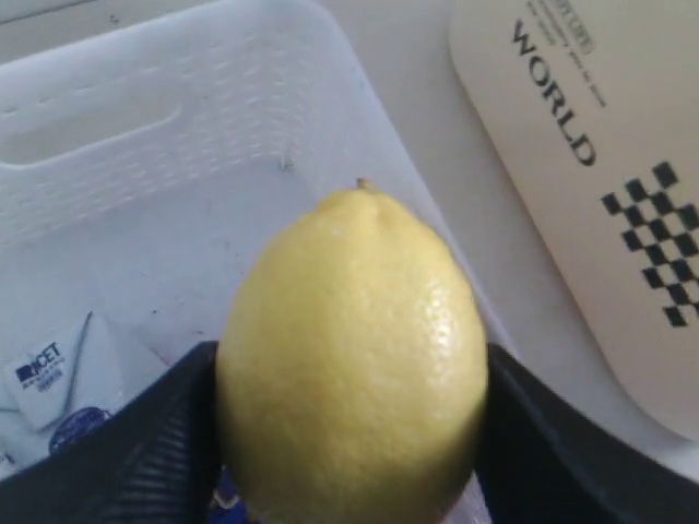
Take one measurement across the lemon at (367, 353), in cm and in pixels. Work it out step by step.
True size ≈ 4.9 cm
Edges: (218, 353), (485, 353)
Size in pixels = 485 - 218 = 267 px
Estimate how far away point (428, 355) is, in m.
0.088
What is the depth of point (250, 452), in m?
0.091
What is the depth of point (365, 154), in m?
0.152
